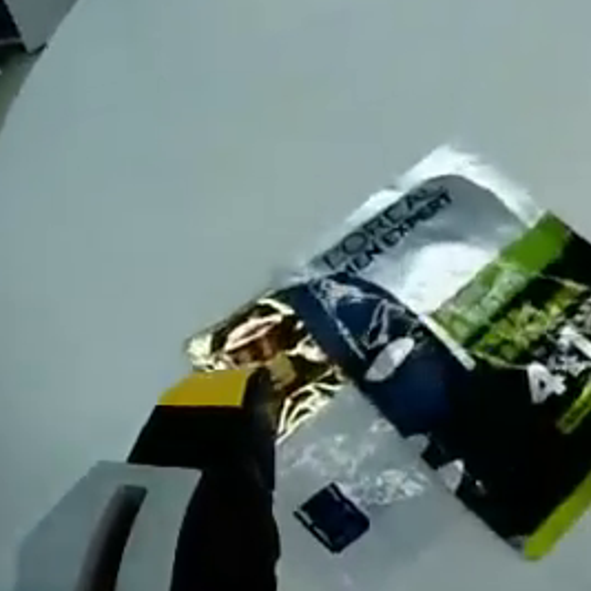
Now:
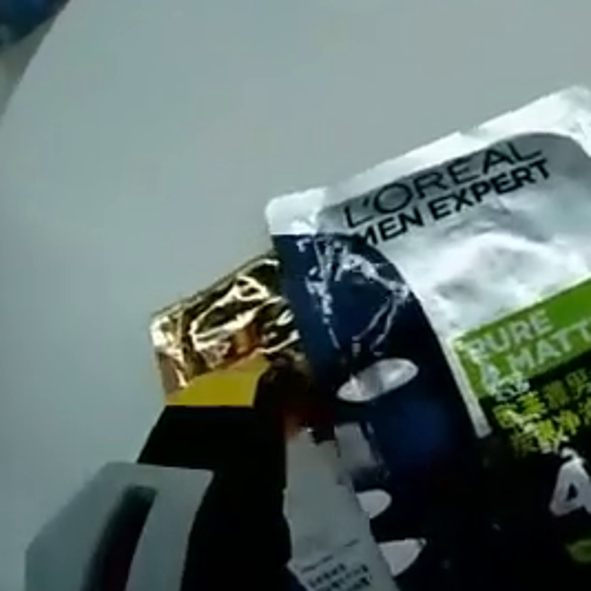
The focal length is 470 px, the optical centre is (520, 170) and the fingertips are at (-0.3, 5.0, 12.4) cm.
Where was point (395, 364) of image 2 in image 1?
[397, 344]
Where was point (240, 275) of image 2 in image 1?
[257, 302]
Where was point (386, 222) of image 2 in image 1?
[357, 258]
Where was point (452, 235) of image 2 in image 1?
[404, 253]
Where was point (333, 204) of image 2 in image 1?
[314, 257]
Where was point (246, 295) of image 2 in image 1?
[265, 315]
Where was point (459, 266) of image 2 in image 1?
[415, 271]
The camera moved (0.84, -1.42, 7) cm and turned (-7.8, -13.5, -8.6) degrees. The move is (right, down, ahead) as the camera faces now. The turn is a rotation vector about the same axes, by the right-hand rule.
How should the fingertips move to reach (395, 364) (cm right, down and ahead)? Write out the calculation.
Same point in image 1: (397, 344)
Lens distortion: noticeable, but triangulation still works here
Without the rotation = (397, 344) rotated by (7.8, 13.5, 8.6) degrees = (495, 259)
Disparity in y = 259 - 364 = -105 px
Pixels from centre = 259 - 170 = 89 px
Depth = (focal length * move down - pixels from centre * move ahead) / disparity = (470 * (-1.42) - 89 * 7) / (-105) = (-667.4 - 623) / (-105) = -1290.4 / (-105) = 12.3 cm
Right of the camera ≈ -3.6 cm
Down from the camera ≈ 5.6 cm
Offset = (right, down, depth) - fingertips = (-3.6, 5.6, 12.3) - (-0.3, 5.0, 12.4) = (-3.3, 0.6, -0.1) cm
If I closed now, would that point be between the fingertips? maybe
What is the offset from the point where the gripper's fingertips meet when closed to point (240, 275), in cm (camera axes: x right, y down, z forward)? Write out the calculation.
Same point in image 1: (257, 302)
Lens distortion: too large to triangulate
Depth ≈ 13.3 cm
Right of the camera ≈ -9.3 cm
Down from the camera ≈ 3.5 cm
Offset = (right, down, depth) - fingertips = (-9.3, 3.5, 13.3) - (-0.3, 5.0, 12.4) = (-9.0, -1.5, 0.9) cm
If I closed now, would that point be between the fingertips? no
